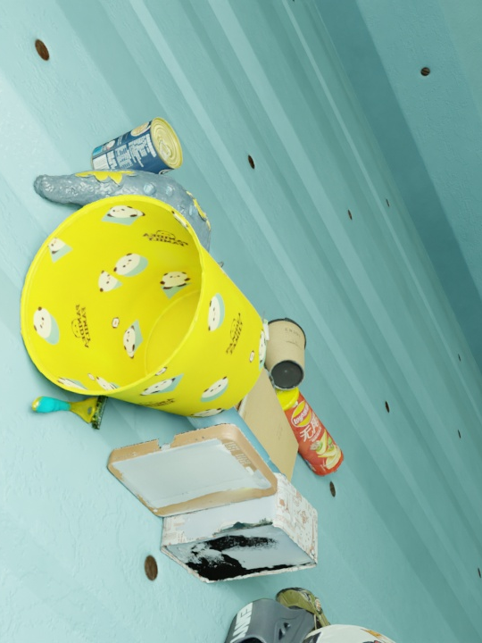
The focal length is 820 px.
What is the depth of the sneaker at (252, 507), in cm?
122.3
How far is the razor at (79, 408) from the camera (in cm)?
93.1
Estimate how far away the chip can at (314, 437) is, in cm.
150.3
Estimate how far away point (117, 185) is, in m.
1.073
